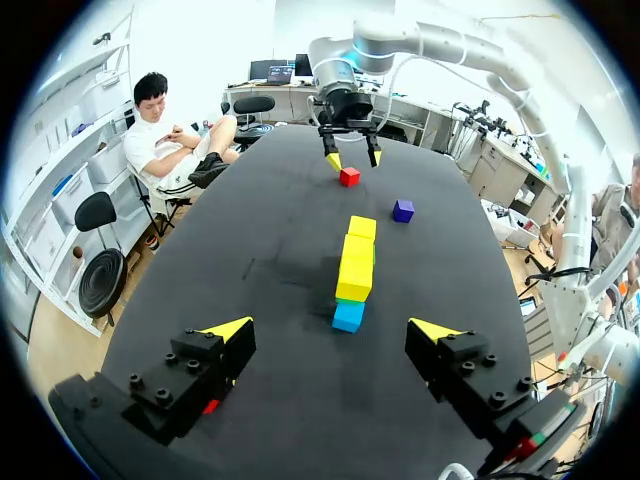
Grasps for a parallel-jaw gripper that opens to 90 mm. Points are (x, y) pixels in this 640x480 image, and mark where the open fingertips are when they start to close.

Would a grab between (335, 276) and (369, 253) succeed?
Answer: No

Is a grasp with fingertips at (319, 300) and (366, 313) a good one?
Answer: No

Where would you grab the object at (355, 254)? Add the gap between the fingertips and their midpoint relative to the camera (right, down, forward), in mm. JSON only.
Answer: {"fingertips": [[330, 259], [376, 269]], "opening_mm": 54, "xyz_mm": [28, 23, 240]}

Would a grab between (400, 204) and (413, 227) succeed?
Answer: Yes

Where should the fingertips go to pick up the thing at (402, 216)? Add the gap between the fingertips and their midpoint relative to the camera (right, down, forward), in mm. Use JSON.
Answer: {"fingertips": [[381, 209], [415, 210]], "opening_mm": 77, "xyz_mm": [138, -68, 397]}

